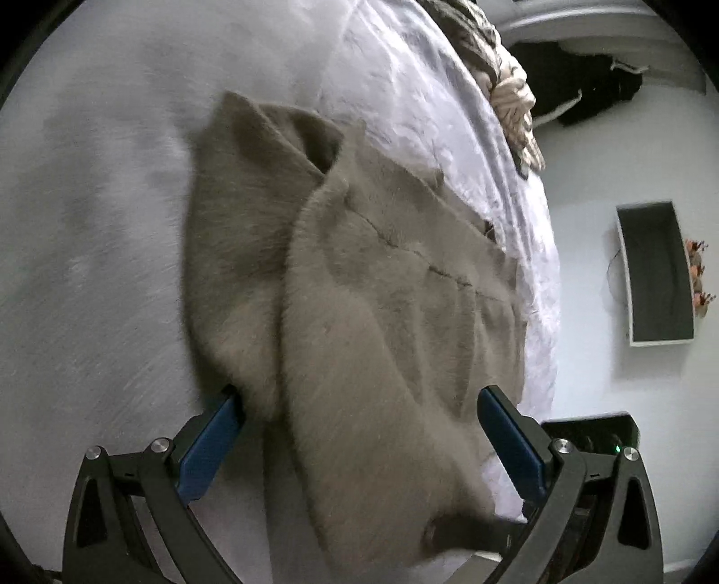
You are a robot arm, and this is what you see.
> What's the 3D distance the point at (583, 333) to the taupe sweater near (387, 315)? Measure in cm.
Close to 143.7 centimetres.
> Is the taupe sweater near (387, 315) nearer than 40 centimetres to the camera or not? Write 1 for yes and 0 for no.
1
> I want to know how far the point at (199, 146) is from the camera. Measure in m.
Approximately 0.099 metres.
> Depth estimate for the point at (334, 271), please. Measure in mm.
About 158 millimetres.
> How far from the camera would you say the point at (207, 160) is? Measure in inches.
I'd say 4.2 inches.
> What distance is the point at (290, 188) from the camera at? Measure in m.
Close to 0.141 metres.
